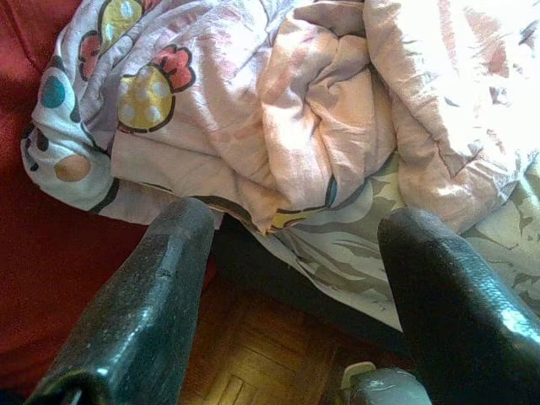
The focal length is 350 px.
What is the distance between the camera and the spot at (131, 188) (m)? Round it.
approximately 0.35 m
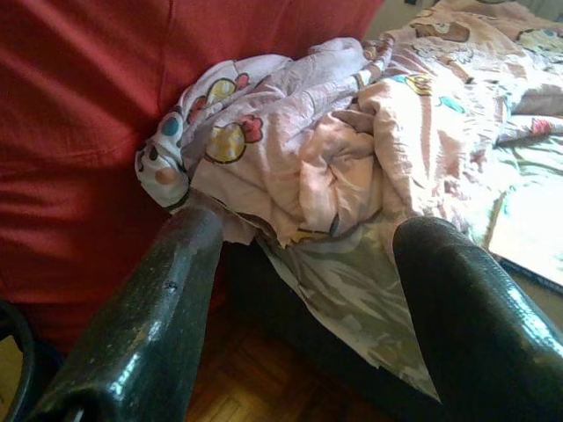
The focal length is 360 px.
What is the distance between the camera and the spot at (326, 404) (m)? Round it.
approximately 0.71 m
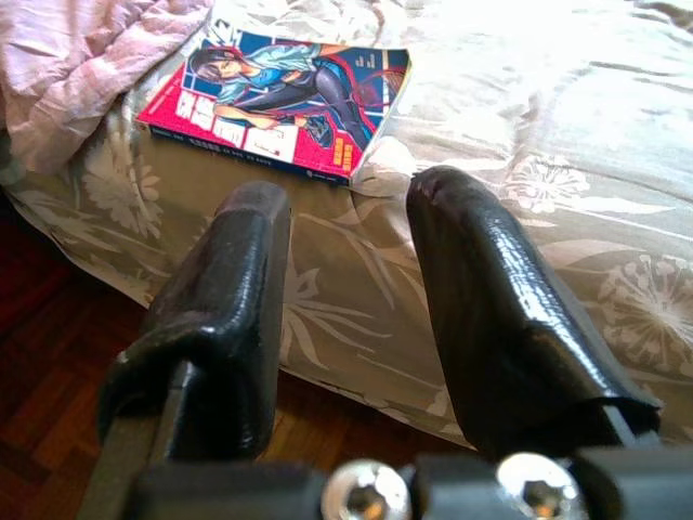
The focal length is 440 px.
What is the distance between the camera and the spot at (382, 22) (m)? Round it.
approximately 0.45 m
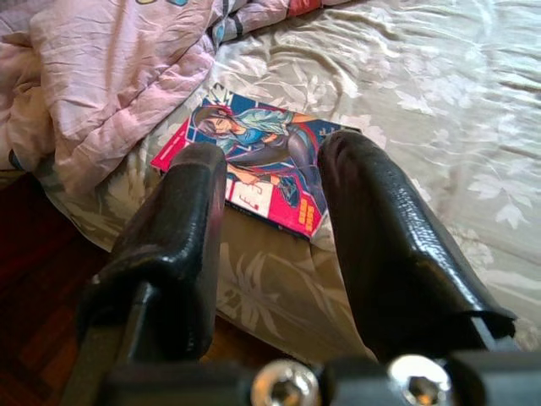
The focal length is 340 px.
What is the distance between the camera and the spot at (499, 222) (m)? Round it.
approximately 0.35 m
